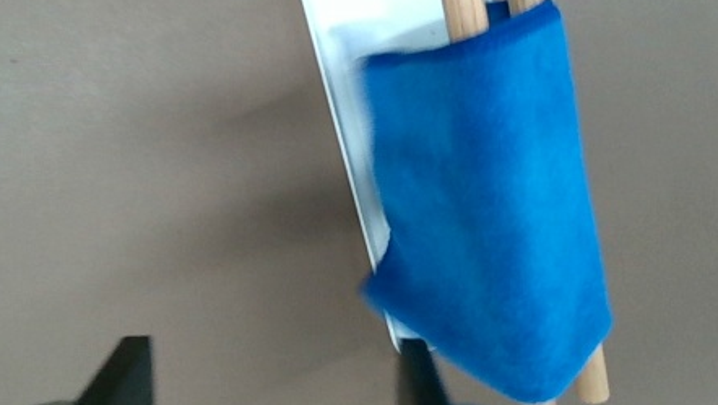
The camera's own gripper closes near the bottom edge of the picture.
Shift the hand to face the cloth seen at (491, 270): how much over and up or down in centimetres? 8.2 to the right / 0.7 up
